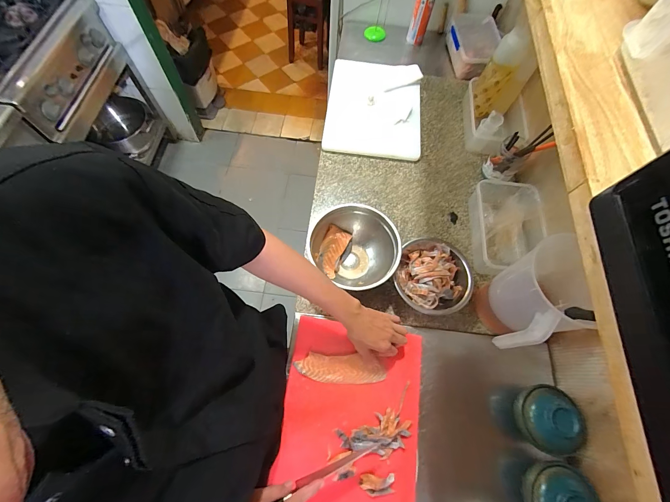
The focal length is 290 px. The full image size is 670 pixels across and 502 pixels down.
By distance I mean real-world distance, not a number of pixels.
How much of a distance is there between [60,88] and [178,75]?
31.50 inches

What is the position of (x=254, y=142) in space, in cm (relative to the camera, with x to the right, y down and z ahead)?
(-59.2, -80.2, 214.6)

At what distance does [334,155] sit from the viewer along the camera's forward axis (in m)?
0.911

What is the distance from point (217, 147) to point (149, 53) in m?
0.627

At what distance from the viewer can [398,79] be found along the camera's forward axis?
3.357ft

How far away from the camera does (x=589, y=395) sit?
58.0 centimetres

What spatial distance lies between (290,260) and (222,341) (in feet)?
0.623

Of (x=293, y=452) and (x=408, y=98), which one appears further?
(x=408, y=98)

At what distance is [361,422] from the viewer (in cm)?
59.6

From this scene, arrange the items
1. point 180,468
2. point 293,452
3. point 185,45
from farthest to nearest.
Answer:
point 185,45 > point 293,452 > point 180,468

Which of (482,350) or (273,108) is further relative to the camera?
(273,108)

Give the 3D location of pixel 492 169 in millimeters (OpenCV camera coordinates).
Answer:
(463, -241, 861)

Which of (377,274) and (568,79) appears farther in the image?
(377,274)

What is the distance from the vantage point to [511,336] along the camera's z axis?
1.808 ft

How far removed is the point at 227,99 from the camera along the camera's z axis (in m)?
2.416

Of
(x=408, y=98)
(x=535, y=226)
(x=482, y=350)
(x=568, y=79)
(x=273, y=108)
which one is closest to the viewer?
(x=568, y=79)

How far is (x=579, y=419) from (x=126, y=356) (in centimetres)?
71.9

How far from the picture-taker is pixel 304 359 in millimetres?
638

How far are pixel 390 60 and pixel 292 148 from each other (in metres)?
1.068

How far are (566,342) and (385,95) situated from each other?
2.878ft

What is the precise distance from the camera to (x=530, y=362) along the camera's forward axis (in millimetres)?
702

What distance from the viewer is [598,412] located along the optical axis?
1.836 ft

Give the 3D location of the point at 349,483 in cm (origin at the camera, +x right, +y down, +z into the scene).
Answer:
(2.8, 44.0, 55.5)
